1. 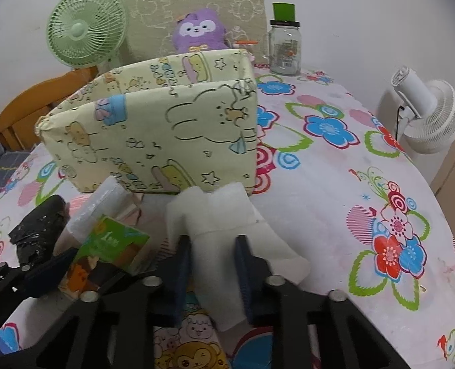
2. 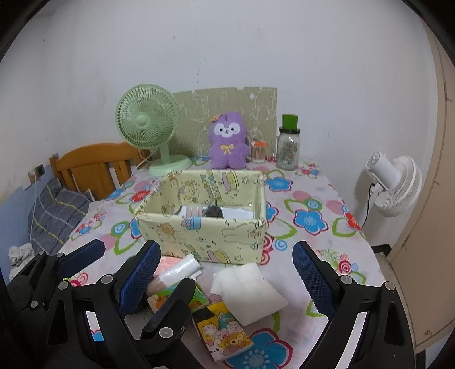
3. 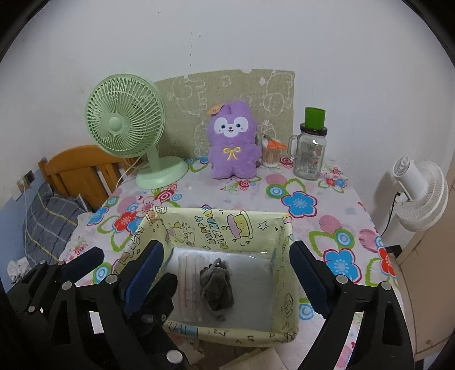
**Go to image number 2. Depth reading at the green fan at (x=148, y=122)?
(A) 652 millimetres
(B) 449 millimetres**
(B) 449 millimetres

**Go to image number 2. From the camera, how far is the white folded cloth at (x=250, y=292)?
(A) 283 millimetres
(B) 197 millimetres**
(B) 197 millimetres

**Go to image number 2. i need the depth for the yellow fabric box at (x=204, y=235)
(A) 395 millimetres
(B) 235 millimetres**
(B) 235 millimetres

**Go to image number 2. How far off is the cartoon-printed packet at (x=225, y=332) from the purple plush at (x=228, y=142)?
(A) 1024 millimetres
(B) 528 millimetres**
(B) 528 millimetres

